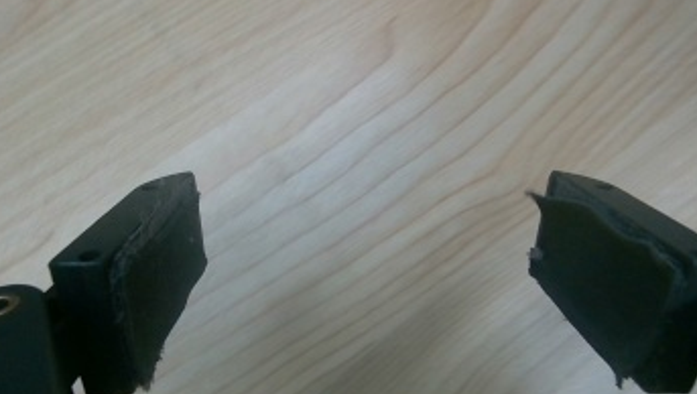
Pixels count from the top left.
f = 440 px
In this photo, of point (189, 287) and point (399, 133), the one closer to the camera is point (189, 287).
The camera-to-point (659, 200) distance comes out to 134 mm.
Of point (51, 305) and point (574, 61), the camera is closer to point (51, 305).
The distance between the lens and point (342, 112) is 147 mm.
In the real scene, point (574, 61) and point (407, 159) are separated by 68 mm, point to point.
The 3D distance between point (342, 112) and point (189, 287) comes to 78 mm.
